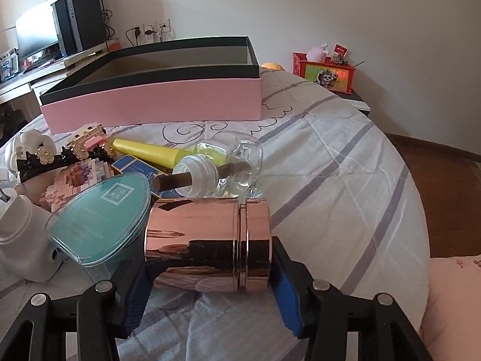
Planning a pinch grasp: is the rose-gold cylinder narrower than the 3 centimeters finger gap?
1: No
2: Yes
1
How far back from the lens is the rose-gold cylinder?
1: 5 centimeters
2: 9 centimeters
2
